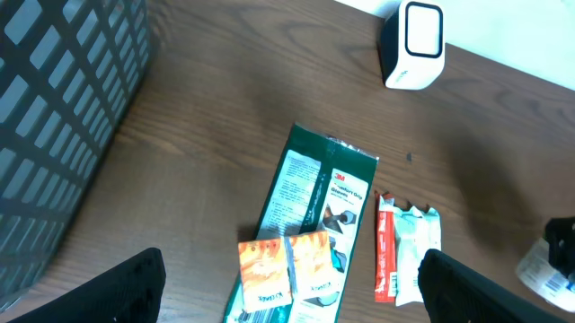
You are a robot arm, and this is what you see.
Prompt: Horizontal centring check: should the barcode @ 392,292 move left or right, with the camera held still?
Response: left

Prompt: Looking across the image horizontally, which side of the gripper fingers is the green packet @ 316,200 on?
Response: right

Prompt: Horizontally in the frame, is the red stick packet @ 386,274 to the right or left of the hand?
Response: right

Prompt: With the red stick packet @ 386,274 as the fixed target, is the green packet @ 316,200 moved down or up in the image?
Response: down

